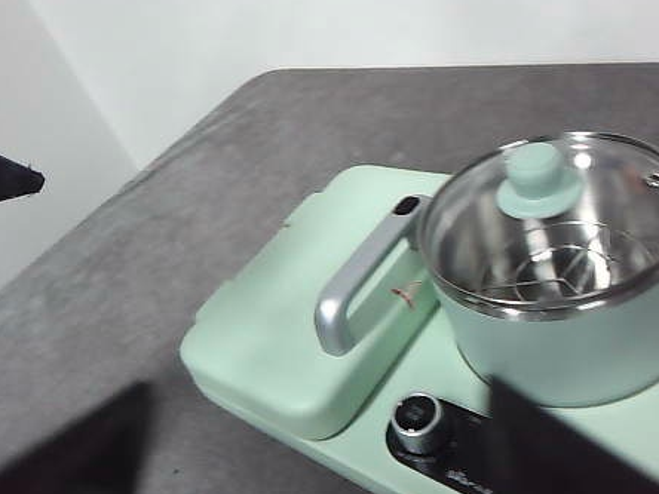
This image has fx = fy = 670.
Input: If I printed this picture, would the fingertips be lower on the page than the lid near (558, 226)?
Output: yes
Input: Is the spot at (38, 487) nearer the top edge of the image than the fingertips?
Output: no
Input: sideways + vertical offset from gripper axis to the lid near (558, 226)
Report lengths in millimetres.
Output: right: 144 millimetres, down: 64 millimetres
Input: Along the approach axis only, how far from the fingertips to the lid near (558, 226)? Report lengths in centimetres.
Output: ~26.8 centimetres
